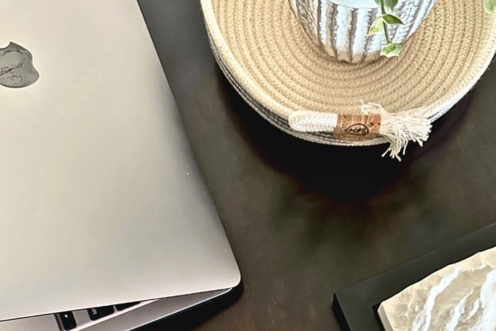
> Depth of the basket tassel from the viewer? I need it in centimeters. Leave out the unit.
50.0
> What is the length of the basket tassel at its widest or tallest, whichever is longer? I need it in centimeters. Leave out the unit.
7.2
